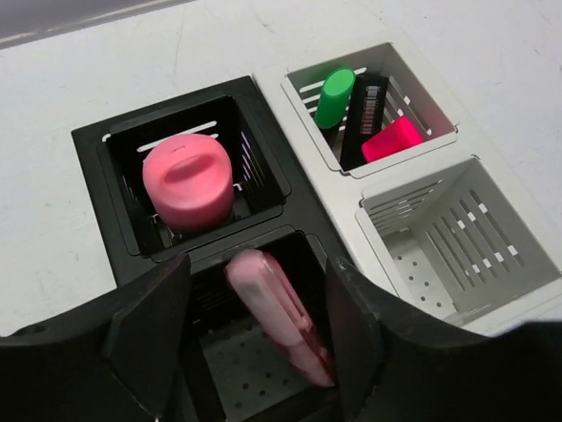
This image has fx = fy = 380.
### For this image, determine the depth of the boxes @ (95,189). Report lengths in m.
0.189 m

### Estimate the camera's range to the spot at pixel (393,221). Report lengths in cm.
26.0 cm

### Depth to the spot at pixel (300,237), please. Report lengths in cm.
19.0 cm

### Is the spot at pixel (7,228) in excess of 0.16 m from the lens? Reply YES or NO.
YES

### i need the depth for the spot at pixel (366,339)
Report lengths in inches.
3.2 in

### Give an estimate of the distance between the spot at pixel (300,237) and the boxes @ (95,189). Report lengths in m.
0.107 m

